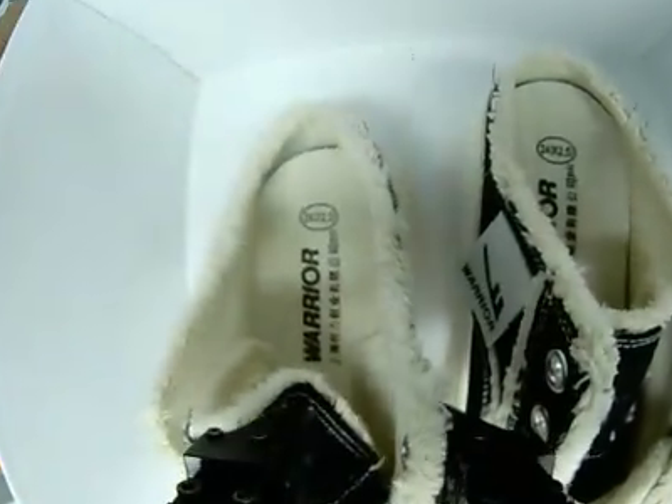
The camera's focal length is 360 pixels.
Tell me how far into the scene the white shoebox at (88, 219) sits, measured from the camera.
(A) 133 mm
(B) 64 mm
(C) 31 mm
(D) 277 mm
A
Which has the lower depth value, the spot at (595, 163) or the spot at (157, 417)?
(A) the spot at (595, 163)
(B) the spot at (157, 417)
B
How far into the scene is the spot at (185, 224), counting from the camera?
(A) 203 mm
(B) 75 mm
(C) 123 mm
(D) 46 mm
A
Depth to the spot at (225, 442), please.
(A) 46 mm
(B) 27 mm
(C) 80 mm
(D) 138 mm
C
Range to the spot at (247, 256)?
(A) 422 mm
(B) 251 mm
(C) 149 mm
C
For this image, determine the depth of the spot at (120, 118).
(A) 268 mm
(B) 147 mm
B
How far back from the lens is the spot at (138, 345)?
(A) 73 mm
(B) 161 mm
B
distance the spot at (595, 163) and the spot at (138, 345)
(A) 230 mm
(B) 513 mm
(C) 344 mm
A
